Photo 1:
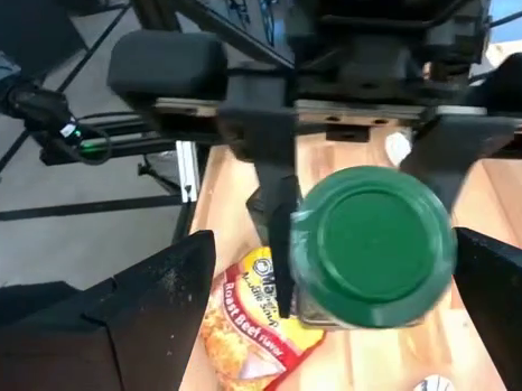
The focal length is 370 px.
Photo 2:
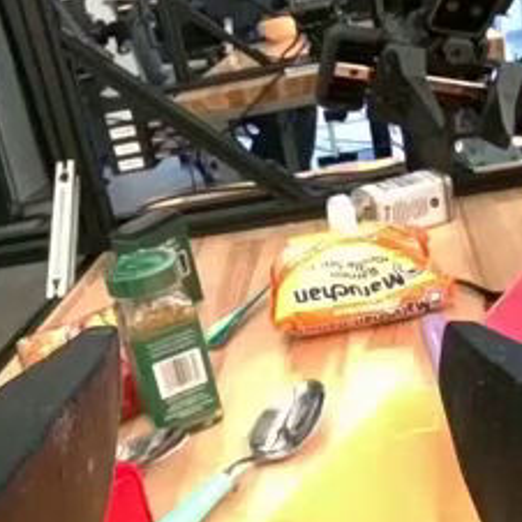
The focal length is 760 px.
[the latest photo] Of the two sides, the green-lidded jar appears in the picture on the left.
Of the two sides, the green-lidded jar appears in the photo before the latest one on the right.
